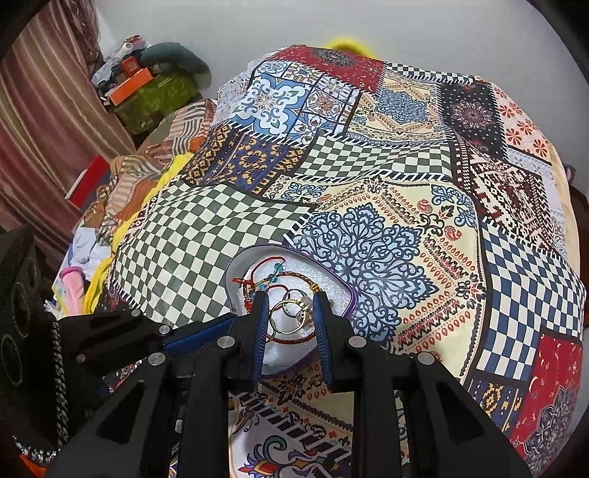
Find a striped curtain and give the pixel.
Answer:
[41,121]

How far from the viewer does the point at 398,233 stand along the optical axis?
17.6cm

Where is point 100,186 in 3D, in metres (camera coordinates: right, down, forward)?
(-0.734, -0.224, 0.646)

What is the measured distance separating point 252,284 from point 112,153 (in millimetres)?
1742

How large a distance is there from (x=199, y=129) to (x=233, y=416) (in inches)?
33.99

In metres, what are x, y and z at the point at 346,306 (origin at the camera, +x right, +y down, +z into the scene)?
(0.037, 0.040, 0.135)

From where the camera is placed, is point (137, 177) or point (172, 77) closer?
point (137, 177)

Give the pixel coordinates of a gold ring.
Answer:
(289, 318)

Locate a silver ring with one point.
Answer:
(295,300)

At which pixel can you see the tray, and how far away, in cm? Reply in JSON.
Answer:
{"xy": [350, 298], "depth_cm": 13.6}

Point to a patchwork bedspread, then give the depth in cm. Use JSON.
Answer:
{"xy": [387, 177], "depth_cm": 21.9}

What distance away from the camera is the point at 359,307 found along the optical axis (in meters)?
0.16

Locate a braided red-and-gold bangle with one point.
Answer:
(295,274)

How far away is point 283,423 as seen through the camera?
0.12m

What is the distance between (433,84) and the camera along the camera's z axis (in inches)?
13.91

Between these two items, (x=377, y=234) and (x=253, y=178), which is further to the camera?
(x=253, y=178)

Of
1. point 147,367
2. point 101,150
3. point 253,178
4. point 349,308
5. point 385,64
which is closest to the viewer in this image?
point 147,367

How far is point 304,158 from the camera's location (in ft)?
1.03

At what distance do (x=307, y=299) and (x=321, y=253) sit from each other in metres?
0.05

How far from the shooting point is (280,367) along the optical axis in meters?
0.13

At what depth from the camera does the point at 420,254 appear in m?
0.16

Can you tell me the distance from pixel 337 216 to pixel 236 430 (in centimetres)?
19.6

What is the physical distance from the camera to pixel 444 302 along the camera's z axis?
0.410ft
